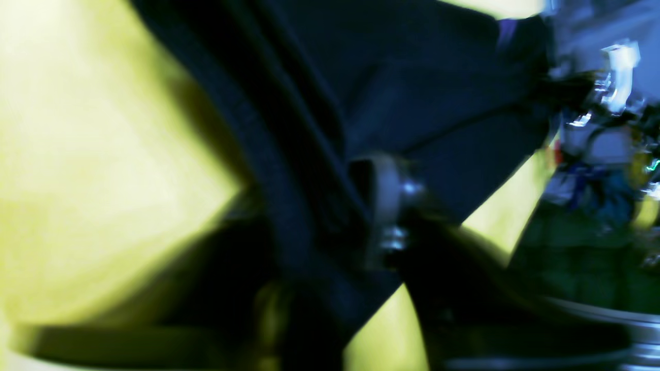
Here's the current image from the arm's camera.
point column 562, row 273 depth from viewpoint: 93.1 cm.
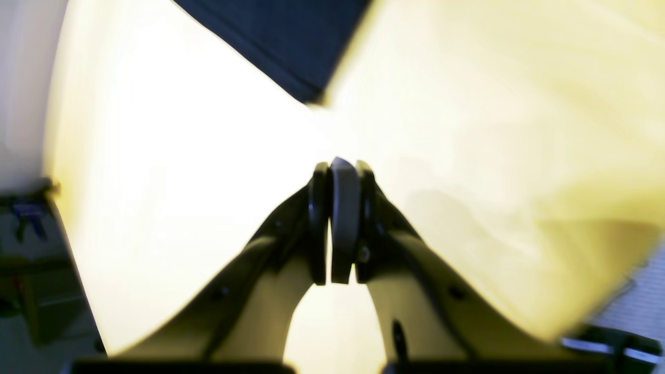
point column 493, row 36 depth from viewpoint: 14.6 cm.
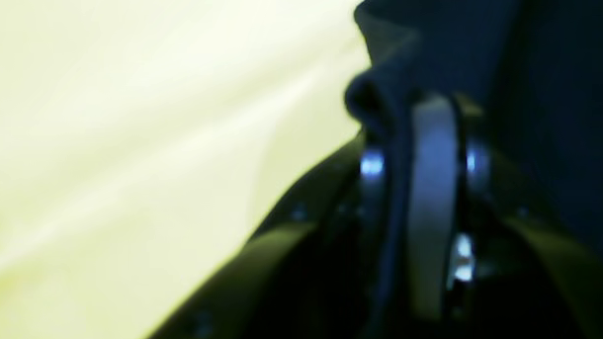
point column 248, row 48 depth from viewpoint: 25.1 cm.
